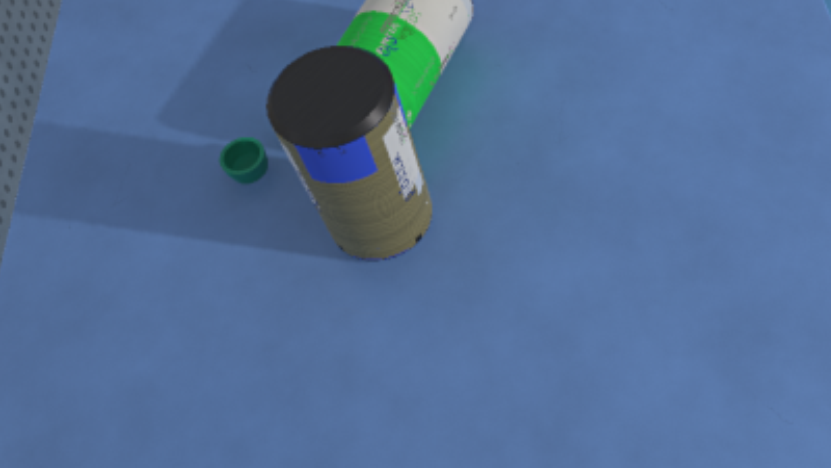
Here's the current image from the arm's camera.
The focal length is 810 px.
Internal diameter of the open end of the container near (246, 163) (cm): 2.5
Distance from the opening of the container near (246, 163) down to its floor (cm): 1.2
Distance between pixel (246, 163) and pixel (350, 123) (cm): 17.7
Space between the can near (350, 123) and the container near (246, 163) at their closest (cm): 5.6
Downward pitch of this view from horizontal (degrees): 57
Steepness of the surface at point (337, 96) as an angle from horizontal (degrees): 0
